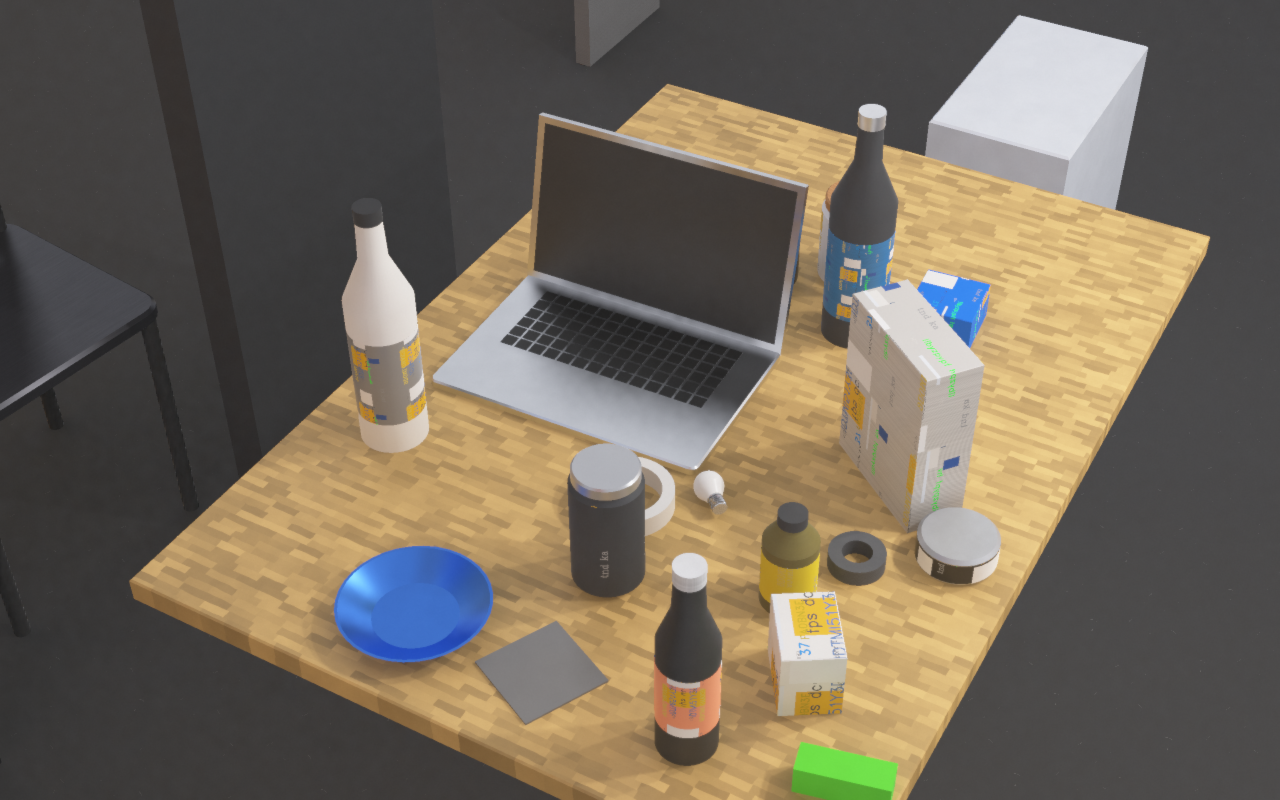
How far off is the bulb near (711, 490) from whoever took this picture?
185 centimeters.
Not the pixel distance, the real one: how far is the spot at (445, 368) from the spot at (906, 300)?
55 centimeters.
Need depth of the plate near (413, 604) from the camera.
176 centimeters.
What is the direct line distance between the bottle near (383, 341) and the bulb near (711, 490)?
38 centimeters.
If I'm looking through this camera, how far away is the bottle near (383, 341)?
184 centimeters.
Please give distance of the plate near (413, 604) from the spot at (21, 187).
265 centimeters.
